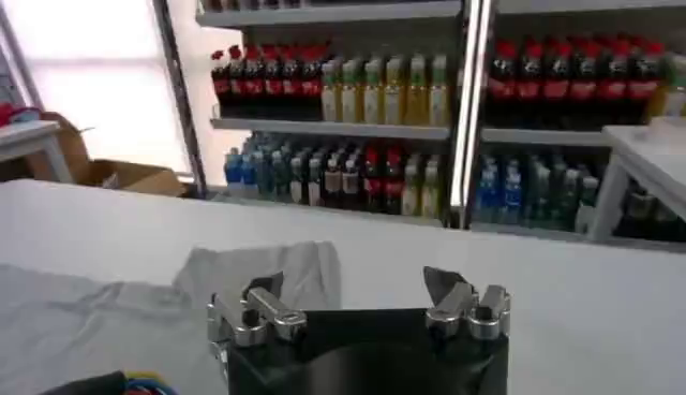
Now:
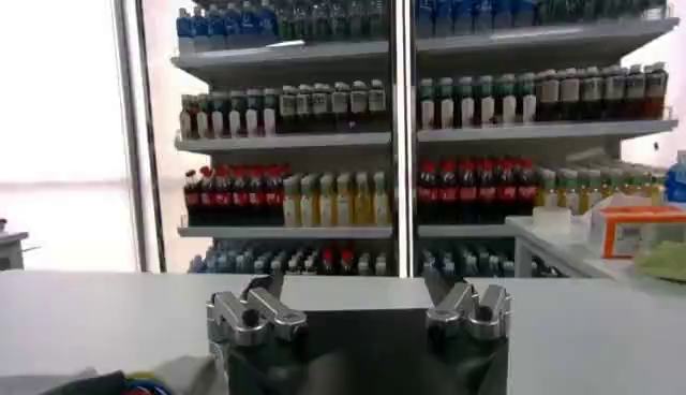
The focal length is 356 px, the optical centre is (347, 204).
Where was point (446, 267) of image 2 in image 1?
[510, 179]
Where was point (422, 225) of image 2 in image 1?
[488, 128]
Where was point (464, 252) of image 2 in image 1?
[536, 161]
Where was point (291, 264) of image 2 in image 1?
[330, 164]
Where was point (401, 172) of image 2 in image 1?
[469, 57]
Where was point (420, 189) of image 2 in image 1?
[491, 81]
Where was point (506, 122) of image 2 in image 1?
out of view
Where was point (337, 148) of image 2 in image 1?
[390, 22]
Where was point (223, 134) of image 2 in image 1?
[250, 5]
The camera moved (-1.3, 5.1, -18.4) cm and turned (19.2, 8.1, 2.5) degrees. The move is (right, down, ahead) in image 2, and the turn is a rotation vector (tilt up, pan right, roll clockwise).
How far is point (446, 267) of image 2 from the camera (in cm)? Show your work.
Same point in image 1: (510, 179)
Lens distortion: small
With the camera's turn undone = (510, 179) rotated by (-19.2, -8.1, -2.5) degrees = (457, 293)
Disparity in y = 293 - 267 = 26 px
Pixels from centre = 293 - 204 = 89 px
Depth = (focal length × move down - pixels from centre × move ahead) / disparity = (356 × 5.1 - 89 × (-18.4)) / 26 = (1815.6 - (-1637.6)) / 26 = 3453.2 / 26 = 132.8 cm
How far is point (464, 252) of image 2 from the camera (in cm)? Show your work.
Same point in image 1: (536, 161)
Lens distortion: small
With the camera's turn undone = (536, 161) rotated by (-19.2, -8.1, -2.5) degrees = (478, 274)
Disparity in y = 274 - 252 = 22 px
Pixels from centre = 274 - 204 = 70 px
Depth = (focal length × move down - pixels from centre × move ahead) / disparity = (356 × 5.1 - 70 × (-18.4)) / 22 = (1815.6 - (-1288)) / 22 = 3103.6 / 22 = 141.1 cm
